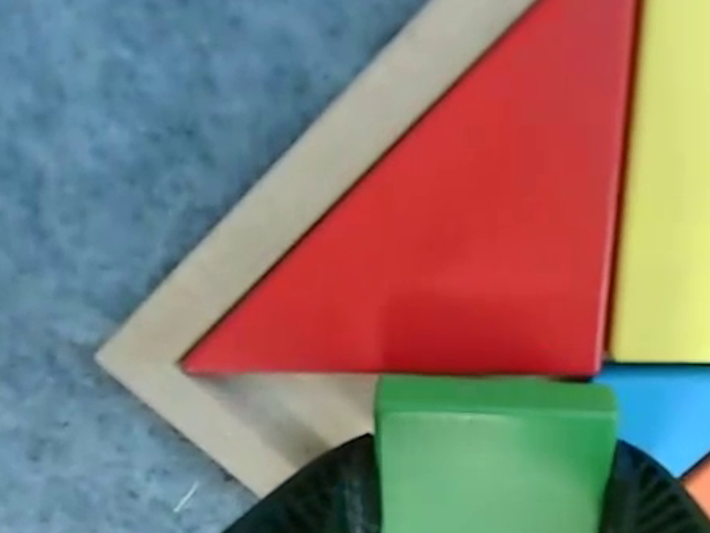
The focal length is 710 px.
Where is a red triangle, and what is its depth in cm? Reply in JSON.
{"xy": [460, 263], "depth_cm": 10.8}
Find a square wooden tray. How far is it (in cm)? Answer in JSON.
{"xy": [261, 423], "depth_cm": 11.9}
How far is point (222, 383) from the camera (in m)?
0.12
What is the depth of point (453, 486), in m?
0.11
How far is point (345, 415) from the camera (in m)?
0.12
